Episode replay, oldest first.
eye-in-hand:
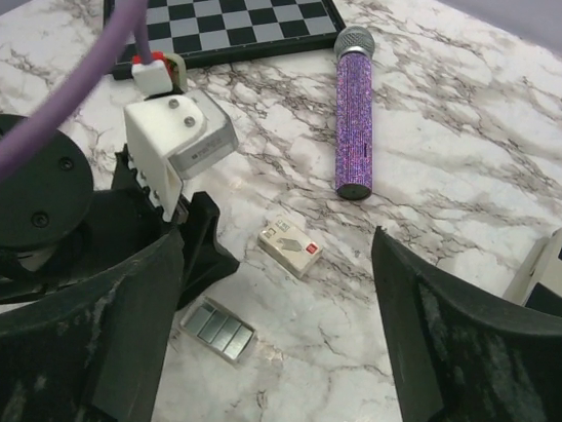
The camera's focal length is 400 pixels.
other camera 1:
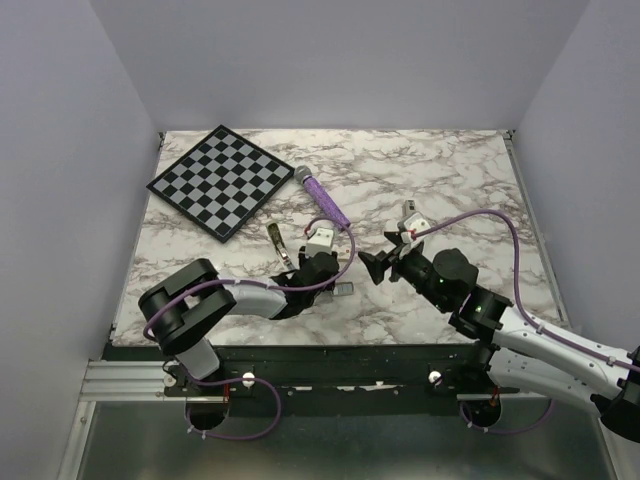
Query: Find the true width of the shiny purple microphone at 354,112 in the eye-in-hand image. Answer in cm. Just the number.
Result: 3.9
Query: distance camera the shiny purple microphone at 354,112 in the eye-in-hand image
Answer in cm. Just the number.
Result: 43.0
